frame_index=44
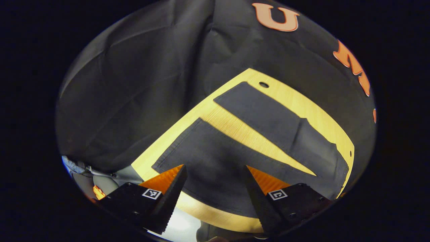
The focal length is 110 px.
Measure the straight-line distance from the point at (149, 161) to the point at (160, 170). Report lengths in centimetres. 4.1 centimetres
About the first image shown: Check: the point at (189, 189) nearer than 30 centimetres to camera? yes
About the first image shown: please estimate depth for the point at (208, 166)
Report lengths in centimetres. 22.2 centimetres
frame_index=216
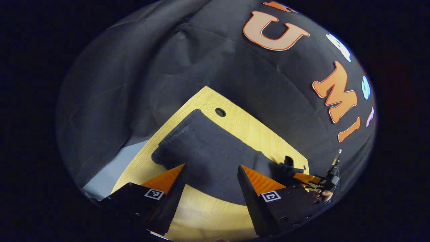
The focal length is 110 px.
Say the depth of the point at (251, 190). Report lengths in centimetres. 8.4 centimetres
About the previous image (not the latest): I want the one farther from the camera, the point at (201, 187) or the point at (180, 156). the point at (180, 156)
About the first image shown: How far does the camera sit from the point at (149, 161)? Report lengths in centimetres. 21.1 centimetres
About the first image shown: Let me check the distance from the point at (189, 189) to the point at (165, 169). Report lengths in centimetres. 7.5 centimetres
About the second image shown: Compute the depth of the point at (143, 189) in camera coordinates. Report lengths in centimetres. 6.3 centimetres
